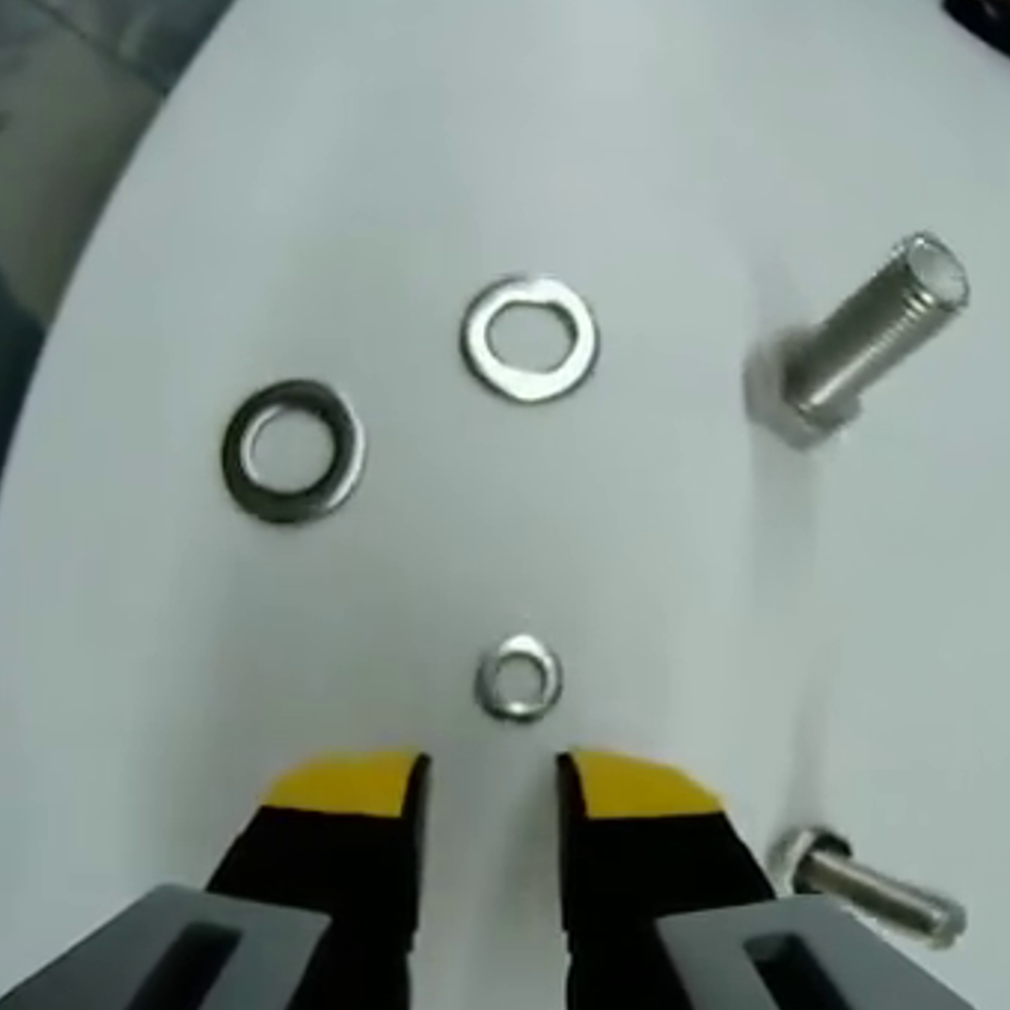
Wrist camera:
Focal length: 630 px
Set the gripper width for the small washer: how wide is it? 0.02 m
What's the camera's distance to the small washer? 0.13 m
